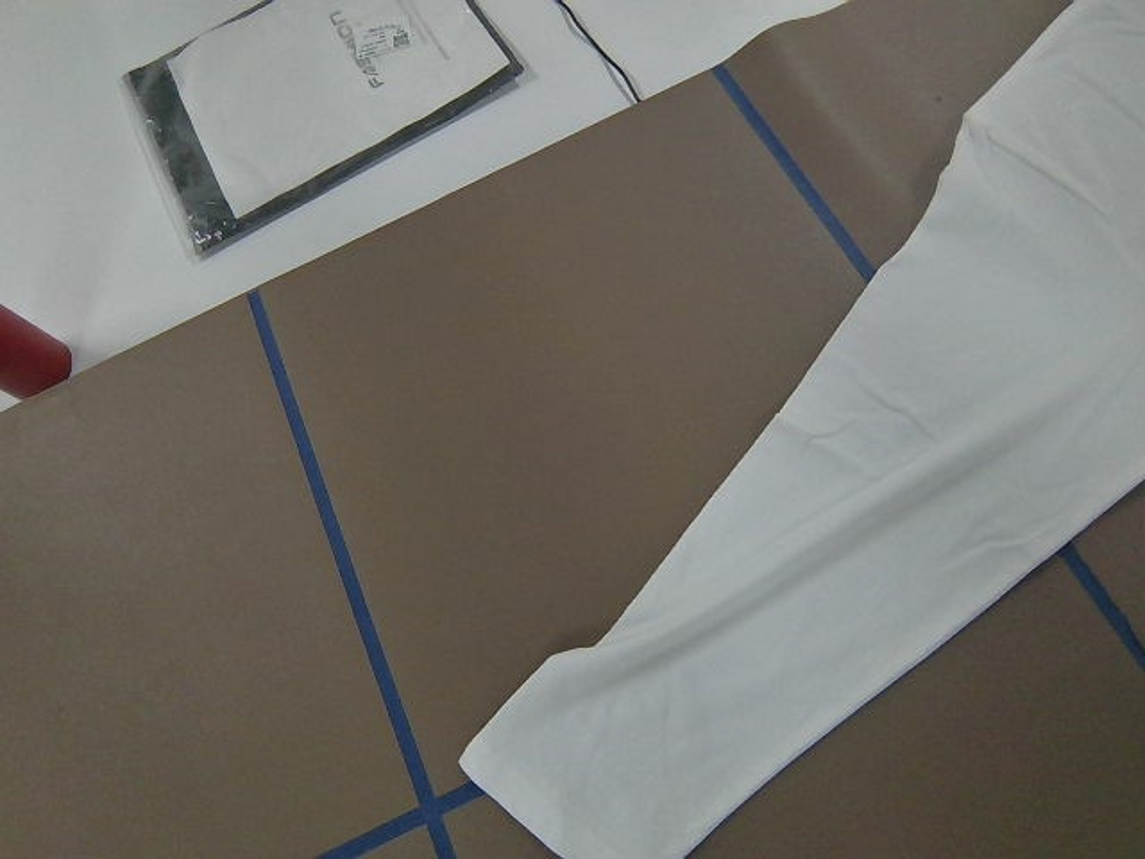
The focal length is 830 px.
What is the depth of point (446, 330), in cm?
60.2
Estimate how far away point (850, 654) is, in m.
0.48
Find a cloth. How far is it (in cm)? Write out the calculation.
Pixel: (959, 430)
Edges: (799, 387), (1030, 569)
Apparent size = √((1030 - 799)² + (569 - 387)²) = 294 px
Actual size ≈ 17.2 cm
Distance = focal length × actual size / apparent size = 830 × 17.2 / 294 = 48.6 cm
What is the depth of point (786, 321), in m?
0.56
